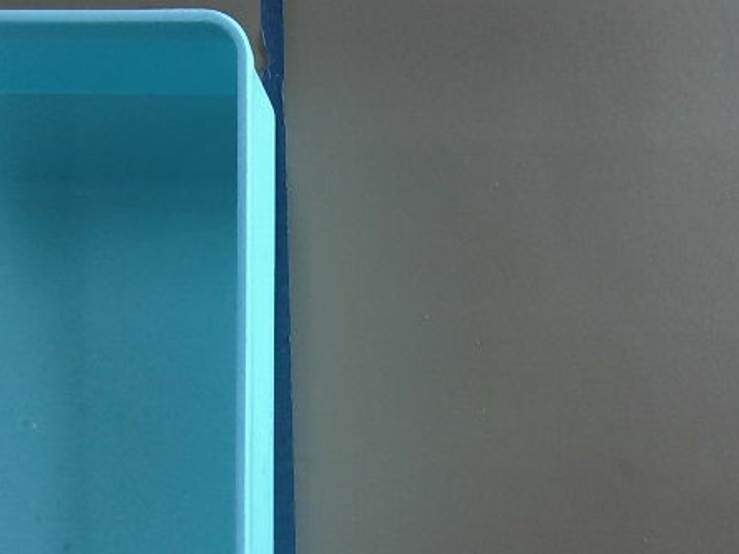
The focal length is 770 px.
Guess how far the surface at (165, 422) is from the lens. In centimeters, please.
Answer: 36.3 cm
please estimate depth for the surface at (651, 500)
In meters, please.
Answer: 0.358 m
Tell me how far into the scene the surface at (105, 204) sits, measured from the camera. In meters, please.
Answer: 0.358 m
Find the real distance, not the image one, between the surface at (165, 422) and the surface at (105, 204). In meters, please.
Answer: 0.104 m
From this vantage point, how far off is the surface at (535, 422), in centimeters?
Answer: 35.8 cm
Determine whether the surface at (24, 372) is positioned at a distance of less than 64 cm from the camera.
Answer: Yes
